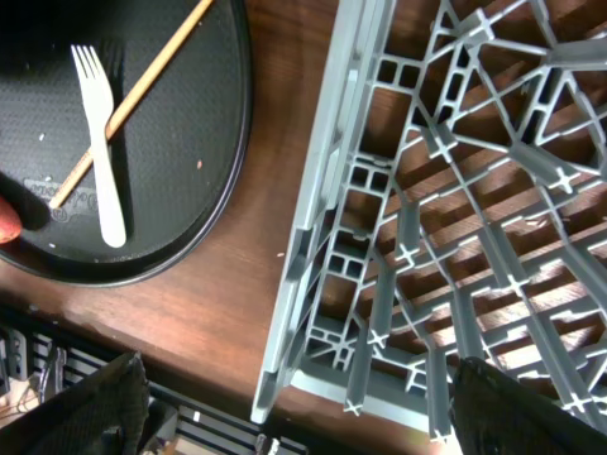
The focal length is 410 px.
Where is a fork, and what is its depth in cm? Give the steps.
Pixel: (96, 92)
Opposite edges: (87, 47), (120, 245)
Apparent size = √((120 - 87)² + (245 - 47)²) = 201 px
True size ≈ 16.0 cm
Depth = focal length × true size / apparent size = 410 × 16.0 / 201 = 32.6 cm
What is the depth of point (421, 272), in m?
0.304
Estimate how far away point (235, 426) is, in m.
0.386
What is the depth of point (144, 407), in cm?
9.5
